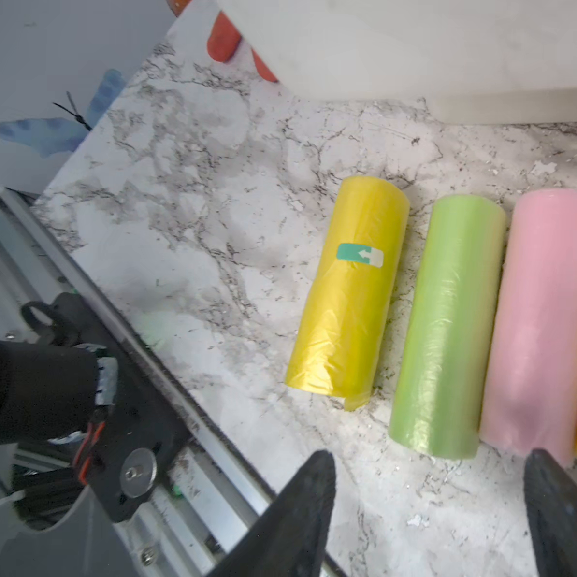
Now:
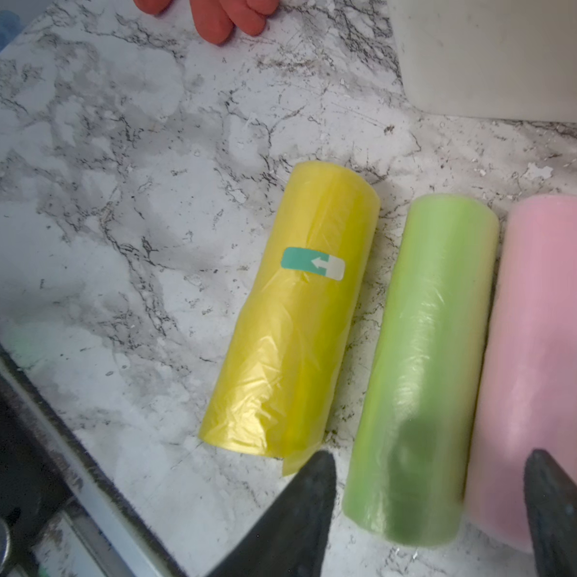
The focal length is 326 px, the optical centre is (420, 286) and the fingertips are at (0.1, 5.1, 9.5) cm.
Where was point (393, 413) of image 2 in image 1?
[423, 362]
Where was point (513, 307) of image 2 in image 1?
[516, 281]
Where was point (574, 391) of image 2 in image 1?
[564, 344]
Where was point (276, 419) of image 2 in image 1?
[338, 369]
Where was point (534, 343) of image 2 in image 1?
[532, 309]
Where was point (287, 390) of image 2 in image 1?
[345, 349]
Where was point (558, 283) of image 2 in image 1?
[551, 261]
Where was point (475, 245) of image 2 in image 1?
[485, 234]
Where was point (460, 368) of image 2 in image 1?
[475, 328]
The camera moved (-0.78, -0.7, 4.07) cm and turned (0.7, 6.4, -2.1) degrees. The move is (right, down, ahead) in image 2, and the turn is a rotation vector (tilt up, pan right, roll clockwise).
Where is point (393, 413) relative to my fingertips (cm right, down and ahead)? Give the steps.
Match in image 1: (423, 362)
Lens distortion: small
With the camera's turn undone = (423, 362) rotated by (-0.7, -6.4, 2.1) degrees = (384, 366)
Disparity in y = 366 - 413 = -47 px
Pixels from centre = 366 - 286 = 80 px
Depth = (focal length · move down - pixels from centre · move ahead) / disparity = (326 · (-0.7) - 80 · 4.07) / (-47) = (-228.2 - 325.6) / (-47) = -553.8 / (-47) = 11.8 cm
Right of the camera ≈ -1.0 cm
Down from the camera ≈ 4.3 cm
From the fingertips = (right, down, depth) - fingertips = (-1.0, 4.3, 11.8) - (0.1, 5.1, 9.5) = (-1.1, -0.8, 2.3) cm
Between the fingers? no
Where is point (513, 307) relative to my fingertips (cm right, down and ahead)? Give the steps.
Match in image 1: (516, 281)
Lens distortion: small
With the camera's turn undone = (516, 281) rotated by (-0.7, -6.4, 2.1) degrees = (478, 288)
Disparity in x = 478 - 513 = -35 px
Pixels from centre = 478 - 420 = 58 px
Depth = (focal length · move right - pixels from centre · move ahead) / disparity = (326 · (-0.78) - 58 · 4.07) / (-35) = (-254.28 - 236.06) / (-35) = -490.34 / (-35) = 14.0 cm
Right of the camera = (x - centre x) · depth / focal length = (513 - 420) · 14.0 / 326 = 4.0 cm
Down from the camera = (y - centre y) · depth / focal length = (307 - 286) · 14.0 / 326 = 0.9 cm
From the fingertips = (right, down, depth) - fingertips = (4.0, 0.9, 14.0) - (0.1, 5.1, 9.5) = (3.9, -4.2, 4.5) cm
Between the fingers? no
